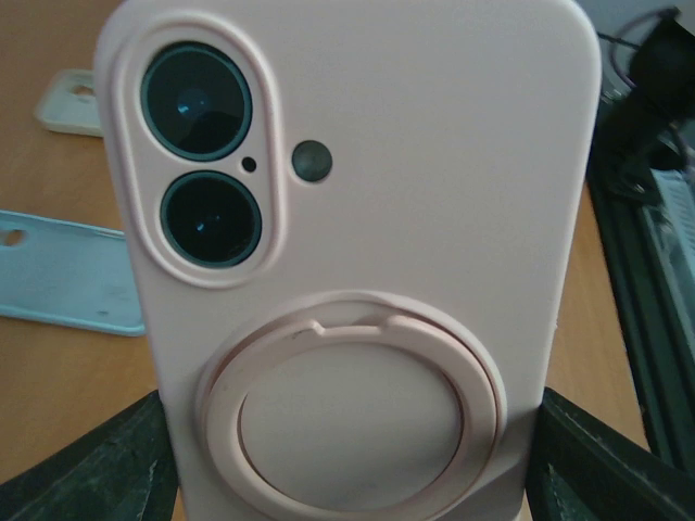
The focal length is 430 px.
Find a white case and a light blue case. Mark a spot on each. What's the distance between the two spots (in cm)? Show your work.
White case: pixel (353, 373), depth ≈ 7.9 cm
Light blue case: pixel (66, 276), depth ≈ 29.5 cm
Offset in the image plane ≈ 19.7 cm
Depth offset = 29.5 - 7.9 = 21.6 cm
Distance = √(offset in the image plane² + depth offset²) = √(19.7² + 21.6²) = 29.2 cm
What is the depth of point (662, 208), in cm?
47.5
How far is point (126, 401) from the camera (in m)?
0.264
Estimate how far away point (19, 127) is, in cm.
36.1
